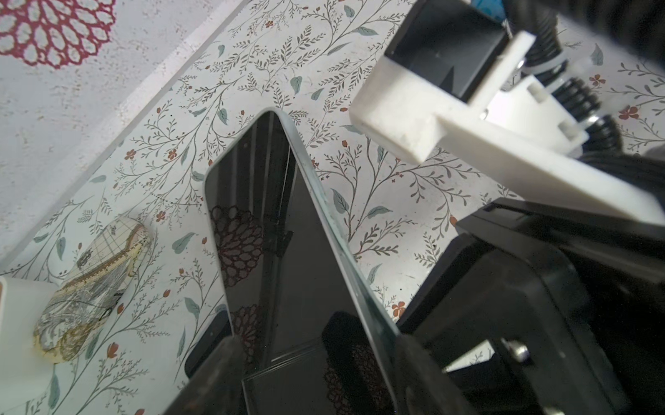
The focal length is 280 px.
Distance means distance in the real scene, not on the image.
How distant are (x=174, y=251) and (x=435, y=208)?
311 mm

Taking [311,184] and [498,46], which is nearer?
[498,46]

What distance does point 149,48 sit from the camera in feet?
1.456

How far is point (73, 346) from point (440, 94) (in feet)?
1.379

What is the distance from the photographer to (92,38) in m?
0.379

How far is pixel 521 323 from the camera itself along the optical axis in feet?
0.259

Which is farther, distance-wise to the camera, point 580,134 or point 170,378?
point 170,378

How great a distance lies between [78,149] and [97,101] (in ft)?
0.250

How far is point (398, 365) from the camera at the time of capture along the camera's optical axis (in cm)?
8.1

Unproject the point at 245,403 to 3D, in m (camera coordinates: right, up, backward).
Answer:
(-0.025, -0.052, -0.082)

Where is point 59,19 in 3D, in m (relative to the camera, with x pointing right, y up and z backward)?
(-0.358, 0.233, -0.343)

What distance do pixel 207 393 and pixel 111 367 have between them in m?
0.352

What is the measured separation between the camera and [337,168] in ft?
1.113

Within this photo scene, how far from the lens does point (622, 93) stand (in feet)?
1.019

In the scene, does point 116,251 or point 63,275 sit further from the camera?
point 63,275

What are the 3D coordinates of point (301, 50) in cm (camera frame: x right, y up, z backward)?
(-4.9, 22.7, -41.8)

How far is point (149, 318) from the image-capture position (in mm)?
320

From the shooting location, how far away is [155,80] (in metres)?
0.466

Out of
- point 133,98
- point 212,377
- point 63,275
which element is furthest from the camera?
point 133,98

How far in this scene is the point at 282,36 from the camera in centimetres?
43.7

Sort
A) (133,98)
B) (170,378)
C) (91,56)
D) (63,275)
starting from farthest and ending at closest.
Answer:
(133,98) → (91,56) → (63,275) → (170,378)

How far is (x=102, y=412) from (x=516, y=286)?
0.407 metres

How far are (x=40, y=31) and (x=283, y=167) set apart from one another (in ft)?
1.458
